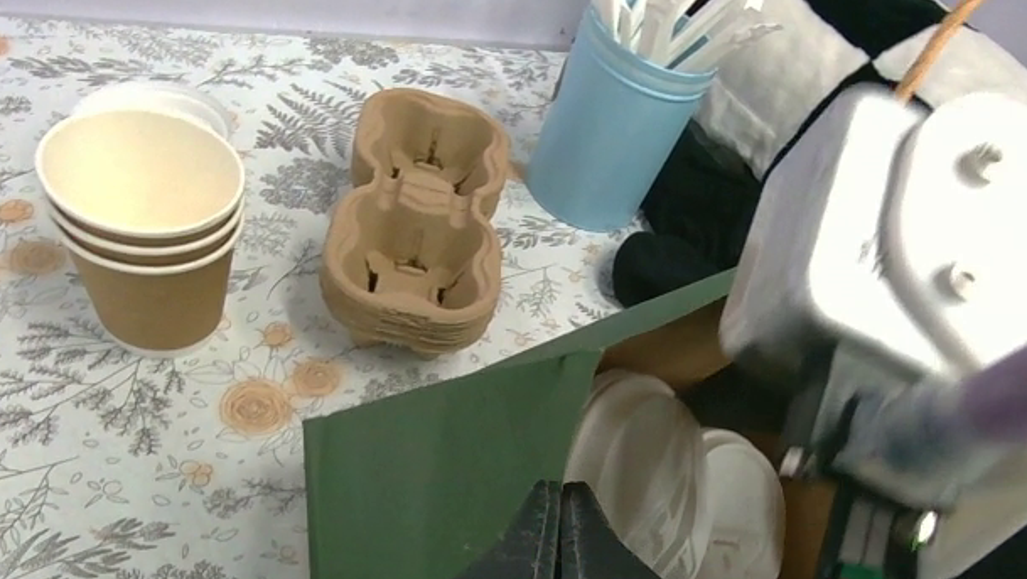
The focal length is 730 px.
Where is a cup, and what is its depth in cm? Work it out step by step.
Position in the image: (623, 105)
Edges: (554, 102), (665, 160)
Apparent size = √((665 - 554)² + (160 - 102)²) = 125 px
Actual size ≈ 9.9 cm
Distance = focal length × actual size / apparent size = 730 × 9.9 / 125 = 57.8 cm
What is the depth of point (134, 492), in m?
0.377
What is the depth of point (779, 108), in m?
0.645
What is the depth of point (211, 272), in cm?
37.3
